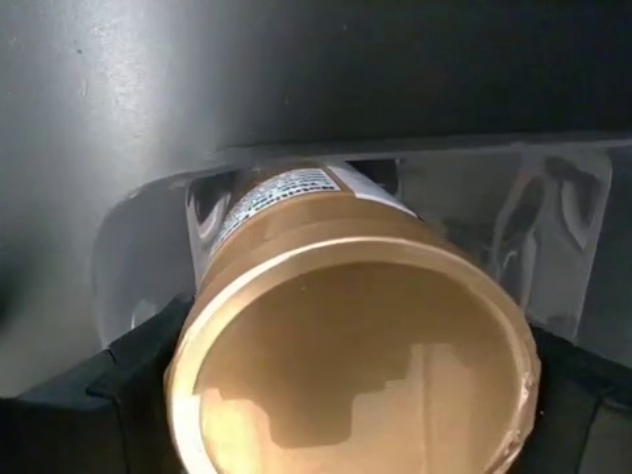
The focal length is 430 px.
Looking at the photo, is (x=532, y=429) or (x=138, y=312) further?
(x=138, y=312)

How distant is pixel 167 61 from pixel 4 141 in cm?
7.2

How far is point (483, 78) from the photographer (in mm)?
177

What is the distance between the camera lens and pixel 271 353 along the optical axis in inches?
2.74

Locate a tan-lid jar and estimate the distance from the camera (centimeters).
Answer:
(352, 349), 7.2 centimeters

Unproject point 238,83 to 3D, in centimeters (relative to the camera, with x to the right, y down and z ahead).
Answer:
(-3.0, -5.9, 16.3)

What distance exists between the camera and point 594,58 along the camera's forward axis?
0.593 feet

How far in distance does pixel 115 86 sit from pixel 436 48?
0.12 metres

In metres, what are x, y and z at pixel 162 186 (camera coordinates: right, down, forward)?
(-0.063, -0.021, 0.172)

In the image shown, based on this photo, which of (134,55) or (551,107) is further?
(551,107)

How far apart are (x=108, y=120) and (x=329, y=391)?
0.459 feet

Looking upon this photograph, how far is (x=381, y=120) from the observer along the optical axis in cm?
17.6

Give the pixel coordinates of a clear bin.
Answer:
[595,237]

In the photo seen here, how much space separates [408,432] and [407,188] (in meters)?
0.12

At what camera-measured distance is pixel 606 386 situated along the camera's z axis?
0.209ft

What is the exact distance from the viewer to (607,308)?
223 mm

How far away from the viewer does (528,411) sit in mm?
74

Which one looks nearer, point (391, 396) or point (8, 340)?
point (391, 396)

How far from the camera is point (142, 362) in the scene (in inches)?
2.61
